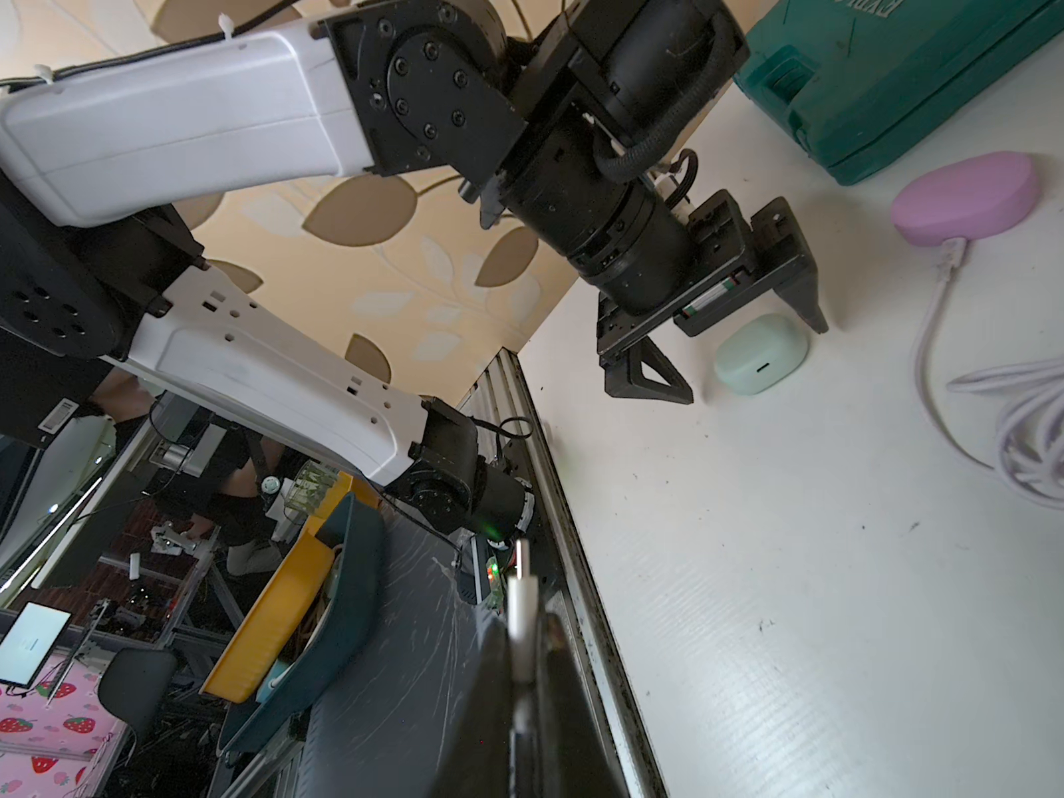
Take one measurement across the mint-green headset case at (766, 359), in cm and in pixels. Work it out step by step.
Actual size ~ 4.4 cm
Edges: (742, 325), (781, 380)
Apparent size = sqrt((781 - 742)**2 + (380 - 325)**2) = 67 px
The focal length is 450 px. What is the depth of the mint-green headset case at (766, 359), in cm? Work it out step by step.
Depth = focal length * actual size / apparent size = 450 * 4.4 / 67 = 29.6 cm
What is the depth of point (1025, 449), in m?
0.192
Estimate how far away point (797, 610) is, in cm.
23.3
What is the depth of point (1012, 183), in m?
0.227
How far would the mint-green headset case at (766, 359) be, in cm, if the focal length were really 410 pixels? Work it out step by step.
Depth = focal length * actual size / apparent size = 410 * 4.4 / 67 = 26.9 cm
